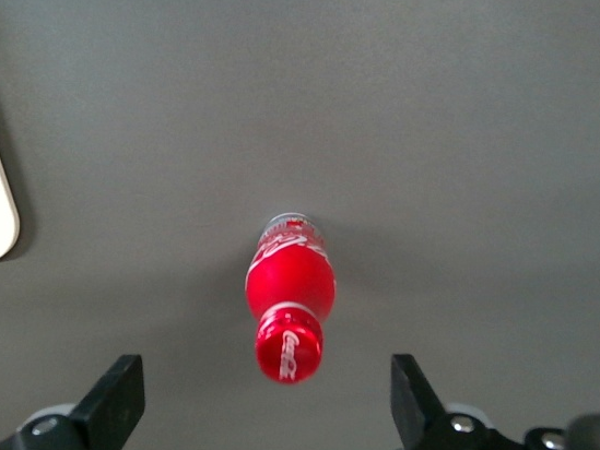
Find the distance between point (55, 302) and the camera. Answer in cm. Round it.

Approx. 34 cm.

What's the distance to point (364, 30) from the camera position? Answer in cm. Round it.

Approx. 31 cm.

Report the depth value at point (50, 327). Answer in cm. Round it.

Approx. 35 cm.

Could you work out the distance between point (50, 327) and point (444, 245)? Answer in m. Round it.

Approx. 0.33 m.

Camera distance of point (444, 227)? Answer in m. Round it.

Approx. 0.34 m.

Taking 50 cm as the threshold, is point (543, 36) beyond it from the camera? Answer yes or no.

No.

